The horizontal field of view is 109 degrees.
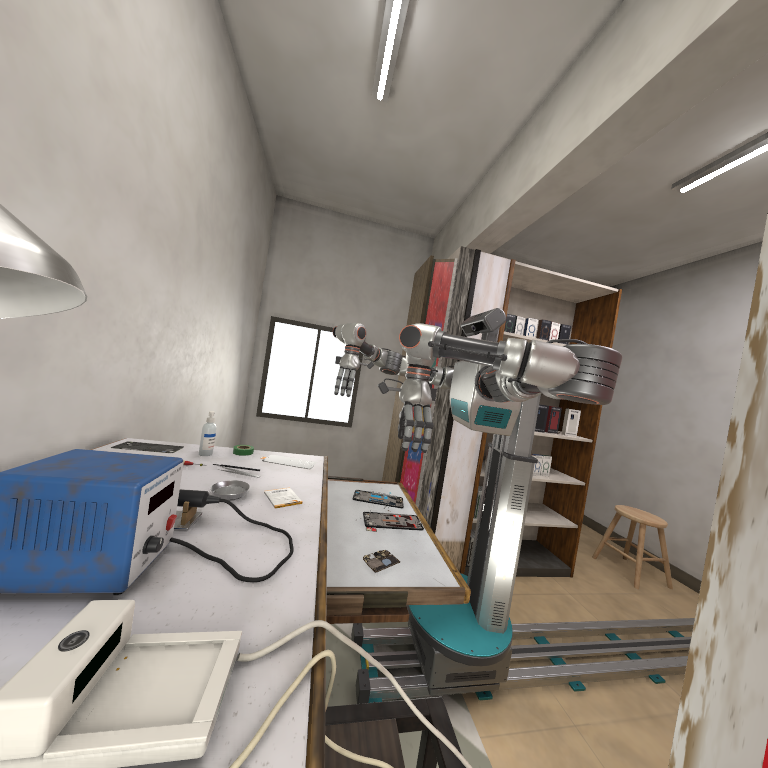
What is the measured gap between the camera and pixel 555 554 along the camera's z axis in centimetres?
202.1

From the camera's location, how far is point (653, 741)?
996 millimetres

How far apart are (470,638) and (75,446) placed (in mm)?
1415

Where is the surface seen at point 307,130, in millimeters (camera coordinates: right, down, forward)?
(-442, -1464, 1581)

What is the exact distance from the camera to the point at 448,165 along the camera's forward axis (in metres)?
1.672

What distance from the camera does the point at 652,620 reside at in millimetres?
1547

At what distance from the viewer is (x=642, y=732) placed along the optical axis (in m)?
1.019

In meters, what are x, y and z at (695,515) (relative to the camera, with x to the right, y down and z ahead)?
(2.293, 0.968, 2.016)

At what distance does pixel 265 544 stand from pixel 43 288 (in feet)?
1.469

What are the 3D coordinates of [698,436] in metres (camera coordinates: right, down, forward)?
(2.371, 0.396, 2.064)

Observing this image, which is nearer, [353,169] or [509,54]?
[509,54]

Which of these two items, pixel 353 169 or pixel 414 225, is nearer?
pixel 353 169

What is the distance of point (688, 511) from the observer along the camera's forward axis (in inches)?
80.94

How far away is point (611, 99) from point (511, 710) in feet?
7.095

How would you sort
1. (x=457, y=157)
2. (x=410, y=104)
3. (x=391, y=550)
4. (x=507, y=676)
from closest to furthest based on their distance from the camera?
(x=391, y=550) → (x=507, y=676) → (x=410, y=104) → (x=457, y=157)

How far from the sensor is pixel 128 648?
270mm

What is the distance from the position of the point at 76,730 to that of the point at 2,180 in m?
0.839

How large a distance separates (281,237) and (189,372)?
151.8cm

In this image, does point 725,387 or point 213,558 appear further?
point 725,387

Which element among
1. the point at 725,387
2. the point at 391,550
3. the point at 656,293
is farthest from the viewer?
the point at 656,293

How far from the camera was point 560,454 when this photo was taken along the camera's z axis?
210.7 cm

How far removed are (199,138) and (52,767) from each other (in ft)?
5.247

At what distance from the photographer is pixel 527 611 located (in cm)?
152.0
